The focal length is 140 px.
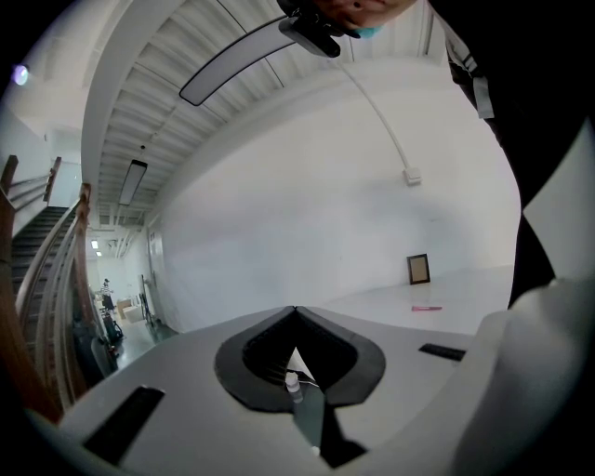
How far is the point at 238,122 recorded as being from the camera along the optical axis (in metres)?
1.15

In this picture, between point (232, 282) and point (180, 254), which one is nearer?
point (232, 282)

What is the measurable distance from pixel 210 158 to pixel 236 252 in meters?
1.12

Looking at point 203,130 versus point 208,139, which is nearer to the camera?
point 203,130

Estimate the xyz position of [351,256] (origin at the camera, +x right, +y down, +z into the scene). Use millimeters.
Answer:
(309, 105, 768)

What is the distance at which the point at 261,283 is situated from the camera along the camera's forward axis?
3.302ft

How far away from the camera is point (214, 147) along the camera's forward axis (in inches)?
50.64

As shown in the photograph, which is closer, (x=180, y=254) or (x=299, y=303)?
(x=299, y=303)

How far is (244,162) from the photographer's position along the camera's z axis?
3.566ft

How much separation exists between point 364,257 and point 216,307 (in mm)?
1435

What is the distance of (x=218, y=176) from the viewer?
121.9cm

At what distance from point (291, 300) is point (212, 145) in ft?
5.92

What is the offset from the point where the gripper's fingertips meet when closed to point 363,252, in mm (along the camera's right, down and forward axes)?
(363, 29, 632)

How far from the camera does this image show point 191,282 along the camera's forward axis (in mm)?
1432

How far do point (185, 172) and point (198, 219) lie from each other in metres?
0.87

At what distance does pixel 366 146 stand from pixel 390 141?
151 mm

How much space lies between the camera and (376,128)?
0.69m

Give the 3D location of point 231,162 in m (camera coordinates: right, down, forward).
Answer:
(-0.607, -0.702, 1.151)

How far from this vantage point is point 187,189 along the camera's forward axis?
148.1cm

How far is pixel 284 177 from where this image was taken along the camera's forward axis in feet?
3.08

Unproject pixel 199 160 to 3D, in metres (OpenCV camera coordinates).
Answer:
(-1.201, -0.951, 1.399)

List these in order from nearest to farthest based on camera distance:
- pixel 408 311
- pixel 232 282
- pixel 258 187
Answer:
pixel 408 311
pixel 258 187
pixel 232 282

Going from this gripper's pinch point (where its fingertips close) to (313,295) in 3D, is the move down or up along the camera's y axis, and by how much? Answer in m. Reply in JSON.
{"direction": "down", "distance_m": 0.311}

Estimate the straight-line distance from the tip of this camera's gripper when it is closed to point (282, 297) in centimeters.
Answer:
91.4

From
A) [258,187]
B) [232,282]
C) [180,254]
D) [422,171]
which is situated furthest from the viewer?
[180,254]

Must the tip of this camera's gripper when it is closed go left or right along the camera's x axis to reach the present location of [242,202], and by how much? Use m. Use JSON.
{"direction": "left", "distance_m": 0.457}

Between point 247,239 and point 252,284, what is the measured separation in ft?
1.15
